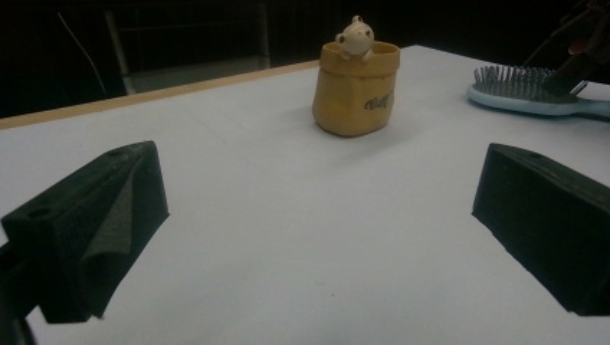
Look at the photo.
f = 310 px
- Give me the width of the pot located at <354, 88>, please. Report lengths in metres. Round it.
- ~0.07 m.
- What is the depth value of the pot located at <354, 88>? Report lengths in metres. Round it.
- ~0.28 m.
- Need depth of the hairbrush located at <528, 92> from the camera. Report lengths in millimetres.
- ~364 mm.
